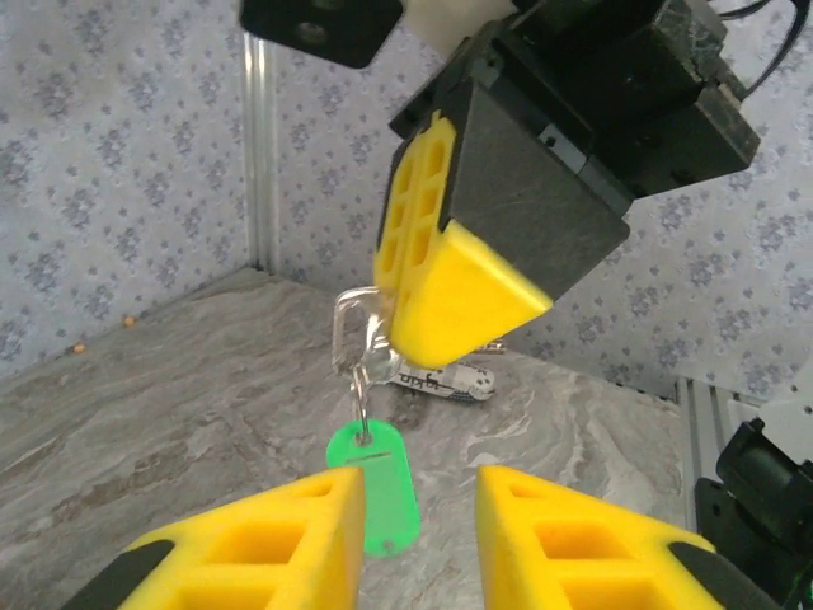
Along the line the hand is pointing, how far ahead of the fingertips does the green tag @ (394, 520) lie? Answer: about 0.024 m
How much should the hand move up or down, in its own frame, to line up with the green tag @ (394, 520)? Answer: 0.035 m down
